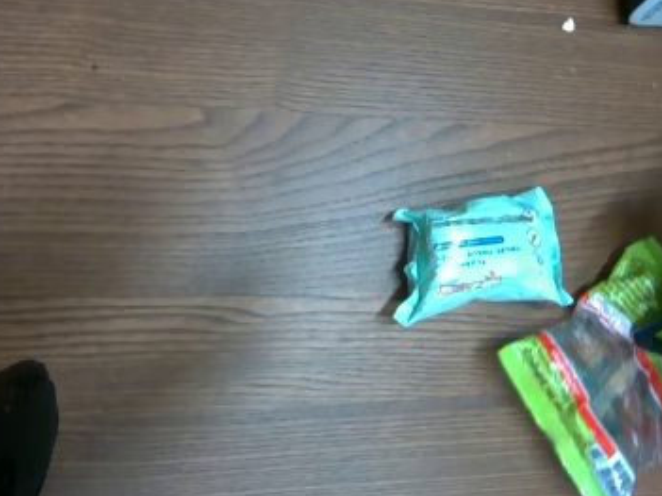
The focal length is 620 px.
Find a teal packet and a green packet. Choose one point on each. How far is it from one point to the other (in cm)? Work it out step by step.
Teal packet: pixel (485, 255), depth ≈ 39.2 cm
Green packet: pixel (612, 396), depth ≈ 41.8 cm
Offset in the image plane ≈ 13.6 cm
Depth offset = 41.8 − 39.2 = 2.6 cm
Distance = √(offset in the image plane² + depth offset²) = √(13.6² + 2.6²) = 13.8 cm
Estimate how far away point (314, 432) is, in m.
0.395
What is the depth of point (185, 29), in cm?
41.3
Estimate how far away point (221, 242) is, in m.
0.398
